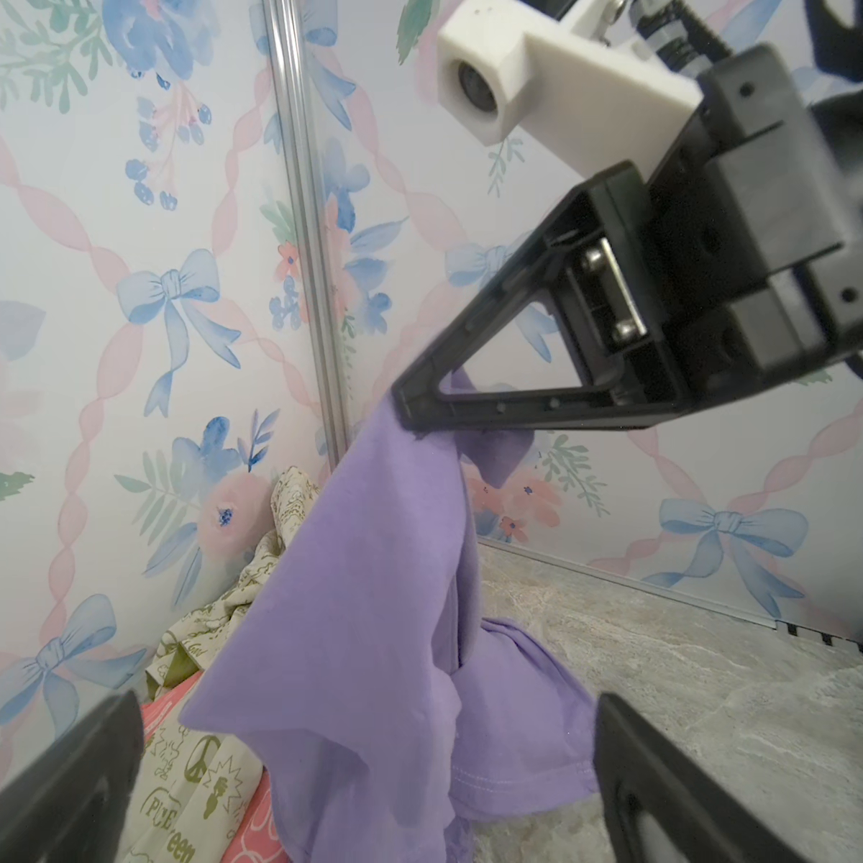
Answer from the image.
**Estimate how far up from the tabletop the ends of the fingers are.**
The drop is 369 mm.

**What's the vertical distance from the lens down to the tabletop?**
The camera is at 455 mm.

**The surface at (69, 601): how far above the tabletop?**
It's 110 mm up.

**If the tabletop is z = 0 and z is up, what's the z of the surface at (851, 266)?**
It's 432 mm up.

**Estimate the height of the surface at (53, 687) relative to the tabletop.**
Its height is 36 mm.

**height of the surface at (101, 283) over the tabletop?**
It's 400 mm up.

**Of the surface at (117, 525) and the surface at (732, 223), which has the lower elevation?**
It's the surface at (117, 525).

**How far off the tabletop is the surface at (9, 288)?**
Its height is 411 mm.

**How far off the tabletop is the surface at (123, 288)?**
It's 390 mm up.

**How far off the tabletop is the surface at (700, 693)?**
Its height is 0 mm.

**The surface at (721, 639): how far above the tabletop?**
It's 0 mm up.

